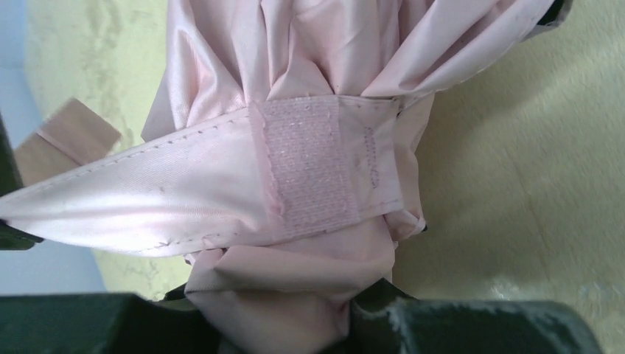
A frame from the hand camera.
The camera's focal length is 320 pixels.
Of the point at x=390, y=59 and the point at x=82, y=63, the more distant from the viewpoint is the point at x=82, y=63.
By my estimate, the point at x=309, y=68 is 7.4 centimeters from the camera.
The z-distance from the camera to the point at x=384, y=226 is 8.4 centimeters.
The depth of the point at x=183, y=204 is 7.9 centimeters.
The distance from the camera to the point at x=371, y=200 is 7.8 centimeters.
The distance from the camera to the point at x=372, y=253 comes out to 8.0 centimeters.
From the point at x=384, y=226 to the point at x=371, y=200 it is 1.0 centimeters.
